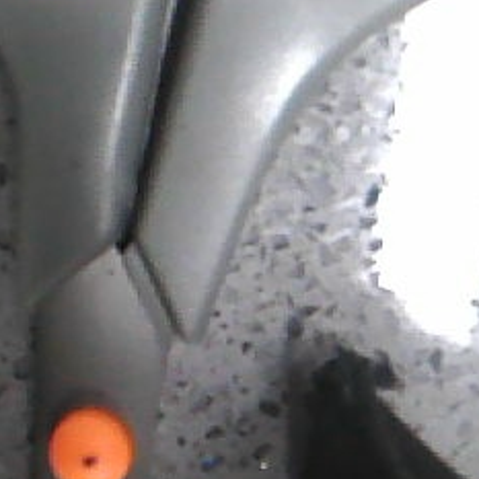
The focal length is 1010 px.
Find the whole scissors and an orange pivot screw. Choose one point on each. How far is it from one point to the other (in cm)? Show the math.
Whole scissors: at (138, 173), depth ~ 12.1 cm
Orange pivot screw: at (93, 447), depth ~ 12.0 cm
Difference in the image plane ~ 3.3 cm
Depth difference = 12.1 - 12.0 = 0.1 cm
Total distance = sqrt(difference in the image plane**2 + depth difference**2) = sqrt(3.3**2 + 0.1**2) = 3.3 cm
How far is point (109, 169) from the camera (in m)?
0.120
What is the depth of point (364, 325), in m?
0.127
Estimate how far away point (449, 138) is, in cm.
12.5
